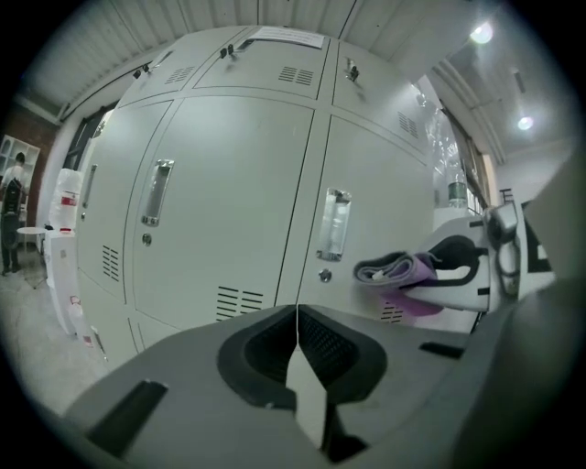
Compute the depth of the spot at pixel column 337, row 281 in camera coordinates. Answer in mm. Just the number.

203

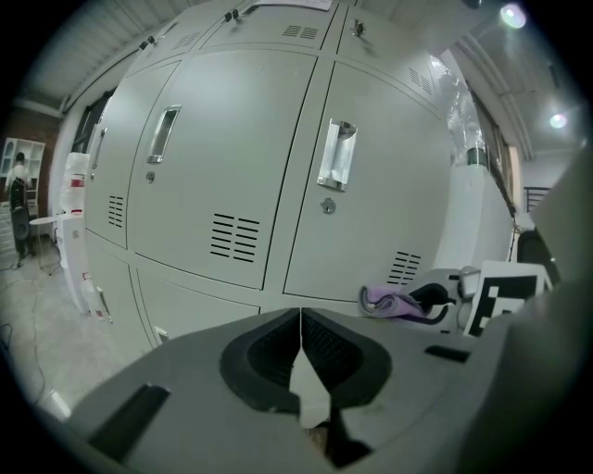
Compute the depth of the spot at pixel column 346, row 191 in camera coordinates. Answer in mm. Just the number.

184

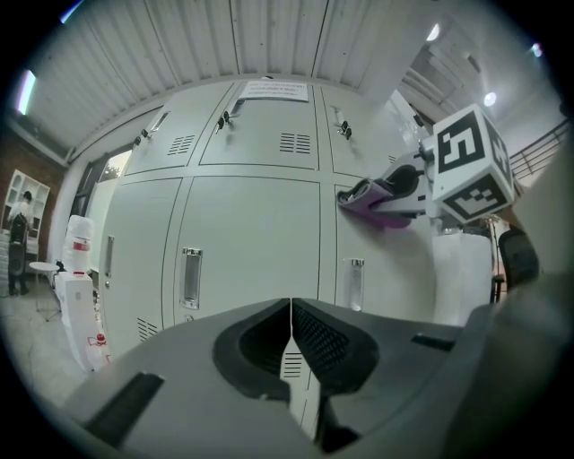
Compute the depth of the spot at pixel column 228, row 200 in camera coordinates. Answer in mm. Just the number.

234

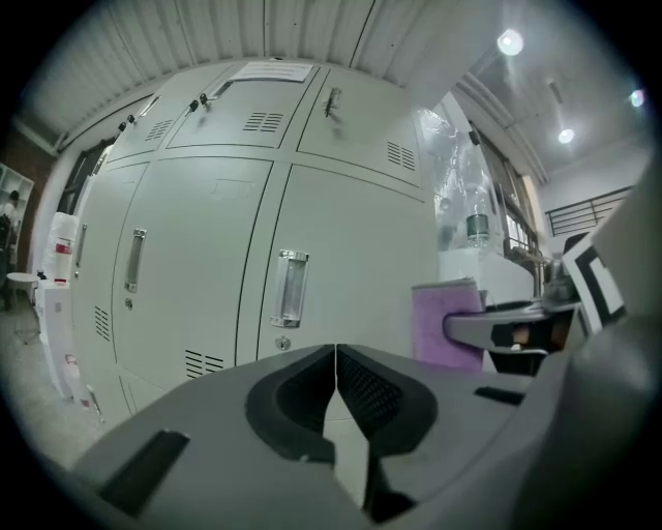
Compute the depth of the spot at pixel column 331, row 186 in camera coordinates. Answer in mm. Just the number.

239

